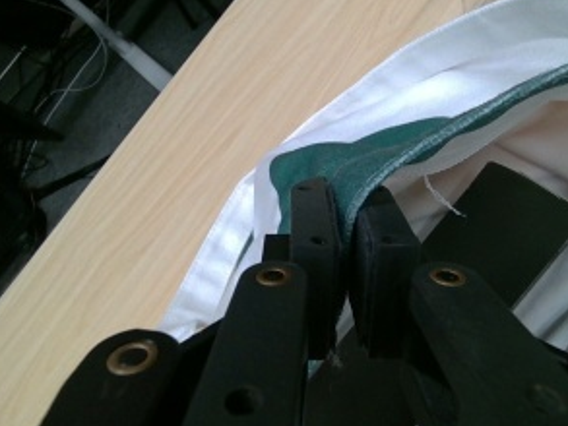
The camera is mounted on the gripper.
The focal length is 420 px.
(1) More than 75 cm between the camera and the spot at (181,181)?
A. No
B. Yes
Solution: A
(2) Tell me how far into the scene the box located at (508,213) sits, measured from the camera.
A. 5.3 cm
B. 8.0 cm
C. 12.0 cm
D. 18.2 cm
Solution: D
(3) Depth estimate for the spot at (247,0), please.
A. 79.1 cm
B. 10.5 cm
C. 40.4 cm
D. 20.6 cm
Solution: C
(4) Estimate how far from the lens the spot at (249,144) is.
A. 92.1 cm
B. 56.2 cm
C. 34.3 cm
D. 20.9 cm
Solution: C
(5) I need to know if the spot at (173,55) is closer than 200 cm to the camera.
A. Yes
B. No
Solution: A
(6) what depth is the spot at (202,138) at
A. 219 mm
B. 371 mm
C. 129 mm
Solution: B
